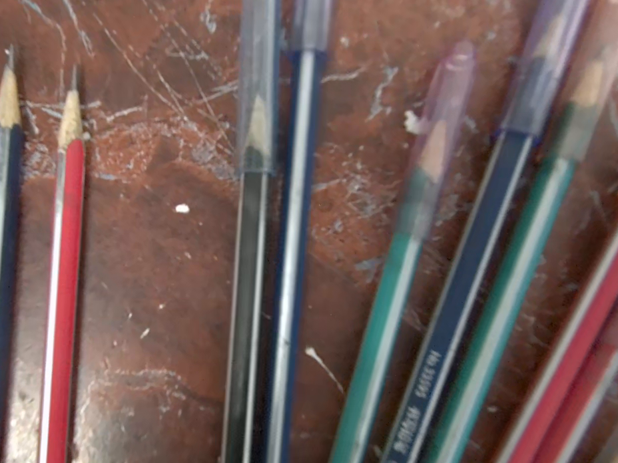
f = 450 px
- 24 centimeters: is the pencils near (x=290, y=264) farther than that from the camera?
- No
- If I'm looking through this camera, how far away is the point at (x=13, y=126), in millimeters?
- 98 millimeters or so.
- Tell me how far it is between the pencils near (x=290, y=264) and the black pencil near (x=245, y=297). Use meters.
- Somewhere around 0.014 meters.
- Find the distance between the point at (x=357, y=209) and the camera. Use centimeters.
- Roughly 12.3 centimeters from the viewpoint.
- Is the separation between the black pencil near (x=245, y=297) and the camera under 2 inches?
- No
